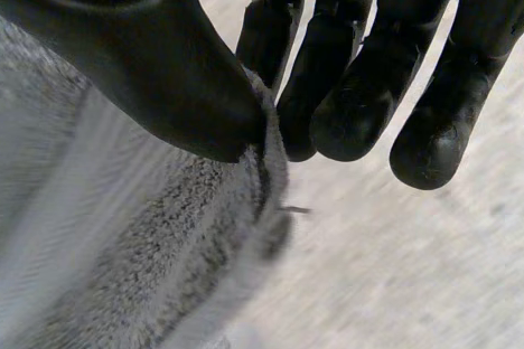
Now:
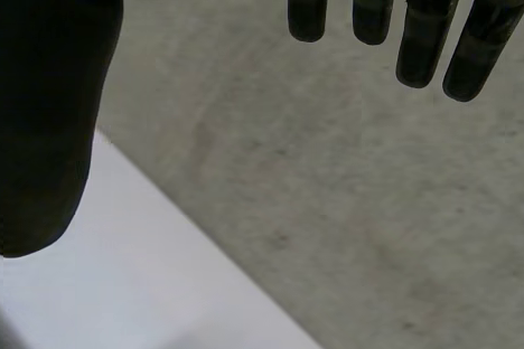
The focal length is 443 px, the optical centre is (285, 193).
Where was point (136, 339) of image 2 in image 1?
out of view
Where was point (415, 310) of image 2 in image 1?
out of view
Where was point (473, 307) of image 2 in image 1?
out of view
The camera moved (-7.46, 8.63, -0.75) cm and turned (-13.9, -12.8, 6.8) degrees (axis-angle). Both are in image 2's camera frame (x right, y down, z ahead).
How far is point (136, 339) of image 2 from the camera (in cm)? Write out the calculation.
Same point in image 1: out of view, so can't triangulate
Estimated depth ~ 39.9 cm
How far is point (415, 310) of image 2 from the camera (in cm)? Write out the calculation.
Same point in image 1: out of view, so can't triangulate
Estimated depth ~ 56.7 cm
